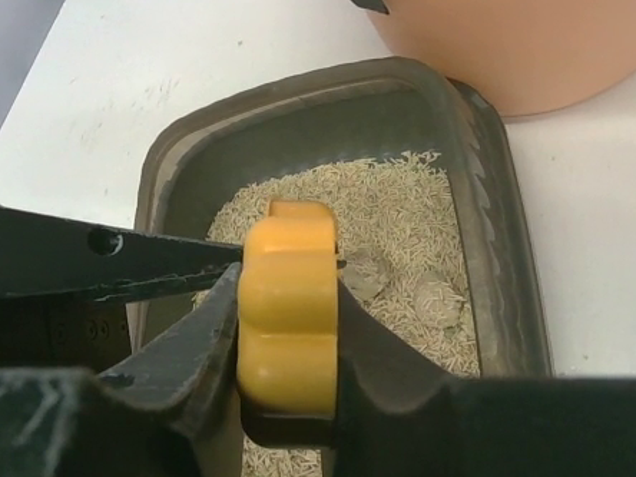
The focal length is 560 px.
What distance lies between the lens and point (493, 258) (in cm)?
28.0

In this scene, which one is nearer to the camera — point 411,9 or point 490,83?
point 411,9

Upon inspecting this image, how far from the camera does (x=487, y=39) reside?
0.309 m

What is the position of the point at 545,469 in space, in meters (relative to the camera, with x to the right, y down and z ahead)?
(0.013, 0.013, 0.033)

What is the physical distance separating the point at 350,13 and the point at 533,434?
20.66 inches

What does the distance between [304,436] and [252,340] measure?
19mm

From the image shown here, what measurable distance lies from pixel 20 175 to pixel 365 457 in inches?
26.45

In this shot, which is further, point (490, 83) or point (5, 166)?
point (5, 166)

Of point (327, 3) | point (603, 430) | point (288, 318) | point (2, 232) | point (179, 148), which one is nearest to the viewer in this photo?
point (603, 430)

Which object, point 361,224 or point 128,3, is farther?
point 128,3

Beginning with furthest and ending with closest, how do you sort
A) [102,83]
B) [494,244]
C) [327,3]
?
[102,83] > [327,3] > [494,244]

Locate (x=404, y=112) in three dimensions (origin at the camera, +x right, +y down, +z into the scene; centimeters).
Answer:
(5.9, -8.6, 37.8)

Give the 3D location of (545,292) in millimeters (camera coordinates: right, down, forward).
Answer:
(139, 33, 351)

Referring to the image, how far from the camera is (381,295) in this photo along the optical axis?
377 millimetres

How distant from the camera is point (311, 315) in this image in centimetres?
9.6

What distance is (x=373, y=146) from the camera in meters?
0.429

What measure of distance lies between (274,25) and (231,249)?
1.453 feet

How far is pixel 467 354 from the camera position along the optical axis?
1.116 ft

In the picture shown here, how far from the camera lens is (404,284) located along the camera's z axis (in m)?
0.373

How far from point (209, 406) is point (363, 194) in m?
0.345

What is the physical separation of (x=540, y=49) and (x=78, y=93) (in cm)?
53.7

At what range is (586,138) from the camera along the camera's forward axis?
37.7 cm

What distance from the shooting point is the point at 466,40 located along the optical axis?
31.3cm
